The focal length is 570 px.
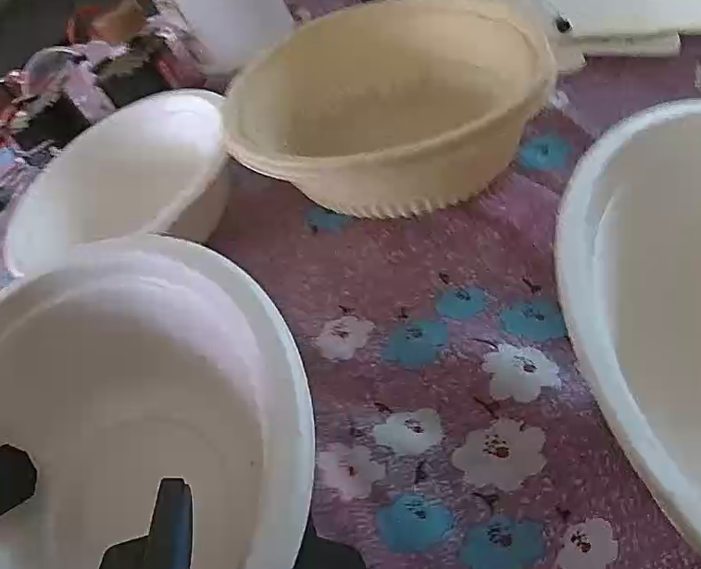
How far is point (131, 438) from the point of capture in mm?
157

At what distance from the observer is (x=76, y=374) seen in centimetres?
15.7

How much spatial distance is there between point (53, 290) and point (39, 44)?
56.04 inches

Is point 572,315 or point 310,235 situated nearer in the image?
point 572,315

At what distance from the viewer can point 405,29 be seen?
27.2cm

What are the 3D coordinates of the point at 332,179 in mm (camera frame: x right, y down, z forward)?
(-5, -37, 200)

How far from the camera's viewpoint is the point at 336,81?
27.9 cm

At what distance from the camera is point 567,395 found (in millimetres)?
163

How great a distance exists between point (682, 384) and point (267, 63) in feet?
0.738

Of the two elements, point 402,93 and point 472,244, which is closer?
point 472,244

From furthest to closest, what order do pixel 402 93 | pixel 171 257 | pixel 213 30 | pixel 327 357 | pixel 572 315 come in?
1. pixel 213 30
2. pixel 402 93
3. pixel 327 357
4. pixel 171 257
5. pixel 572 315

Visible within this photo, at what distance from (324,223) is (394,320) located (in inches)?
2.64

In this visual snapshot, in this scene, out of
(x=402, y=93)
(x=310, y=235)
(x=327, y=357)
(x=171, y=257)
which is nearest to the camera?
(x=171, y=257)

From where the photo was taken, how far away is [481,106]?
0.262 m

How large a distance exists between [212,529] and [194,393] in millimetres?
38

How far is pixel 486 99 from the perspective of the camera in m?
0.259

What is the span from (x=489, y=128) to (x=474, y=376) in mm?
81

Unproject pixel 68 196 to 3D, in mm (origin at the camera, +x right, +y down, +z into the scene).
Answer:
(-151, -51, 282)

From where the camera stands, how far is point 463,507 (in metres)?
0.152

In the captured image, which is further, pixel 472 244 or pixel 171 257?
pixel 472 244

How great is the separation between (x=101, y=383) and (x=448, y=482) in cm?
10.8

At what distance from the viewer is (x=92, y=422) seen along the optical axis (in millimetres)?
159

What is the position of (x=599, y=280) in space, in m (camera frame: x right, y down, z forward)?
(0.055, -0.002, 0.116)
